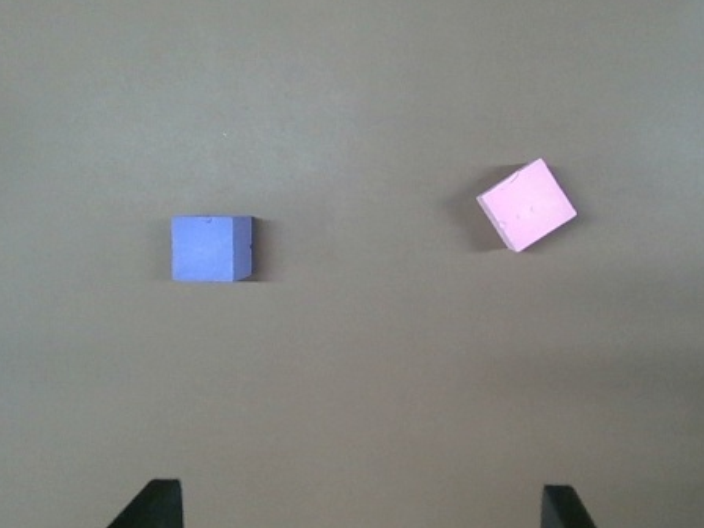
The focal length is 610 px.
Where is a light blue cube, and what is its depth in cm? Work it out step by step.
Location: (212, 247)
Edges: (172, 249), (252, 249)
Apparent size = 252 - 172 = 80 px
Real size: about 7.4 cm
Depth = focal length * real size / apparent size = 610 * 7.4 / 80 = 56.4 cm
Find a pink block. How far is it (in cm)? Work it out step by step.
Location: (527, 205)
Edges: (495, 226), (558, 186)
Apparent size = sqrt((558 - 495)^2 + (226 - 186)^2) = 75 px
Real size: about 6.4 cm
Depth = focal length * real size / apparent size = 610 * 6.4 / 75 = 52.1 cm
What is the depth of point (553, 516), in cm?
13.9
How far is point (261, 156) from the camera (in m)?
0.60
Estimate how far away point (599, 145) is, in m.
0.58
